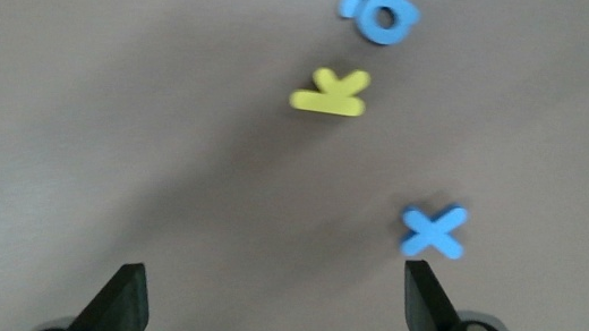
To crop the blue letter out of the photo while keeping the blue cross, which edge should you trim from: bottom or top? Top.
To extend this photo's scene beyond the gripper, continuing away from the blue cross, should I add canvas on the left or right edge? Left.
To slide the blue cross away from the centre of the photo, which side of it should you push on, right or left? Left.
